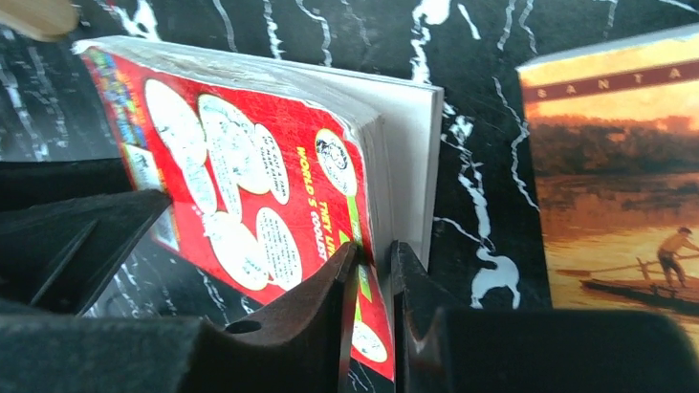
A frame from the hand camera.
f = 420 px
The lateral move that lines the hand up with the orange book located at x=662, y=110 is 69 mm to the right.
